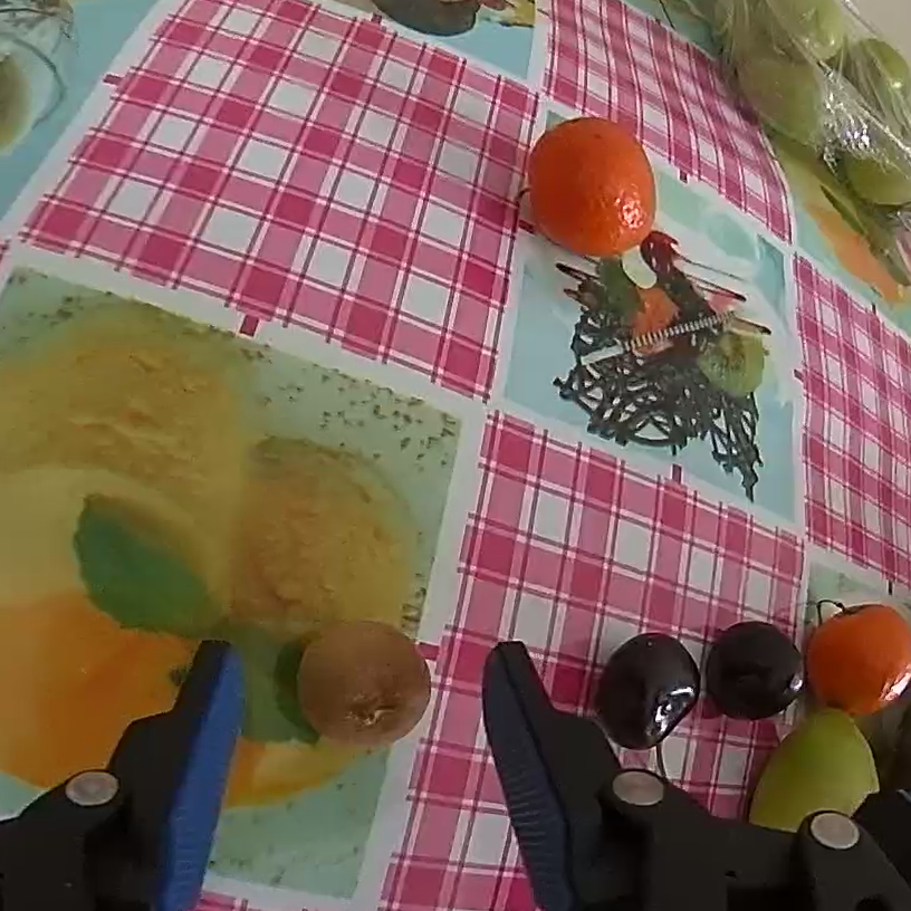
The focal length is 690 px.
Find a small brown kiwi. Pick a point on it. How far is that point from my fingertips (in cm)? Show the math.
Where the fingertips would meet: pixel (355, 664), depth ≈ 13.1 cm
Small brown kiwi: pixel (362, 677), depth ≈ 12.1 cm
Forward = object depth - fingertip depth = 12.1 - 13.1 = -1.0 cm
Right of the fingertips ≈ 0.1 cm
Down from the fingertips ≈ 0.0 cm
Straight-line distance = √(forward² + right² + down²) = √((-1.0)² + 0.1² + 0.0²) = 1.0 cm
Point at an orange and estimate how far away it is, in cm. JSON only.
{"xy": [592, 189], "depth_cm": 16.0}
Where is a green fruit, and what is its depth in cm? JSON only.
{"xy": [821, 768], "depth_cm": 14.7}
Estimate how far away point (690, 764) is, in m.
0.160
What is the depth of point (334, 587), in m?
0.145
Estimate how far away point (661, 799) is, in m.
0.072
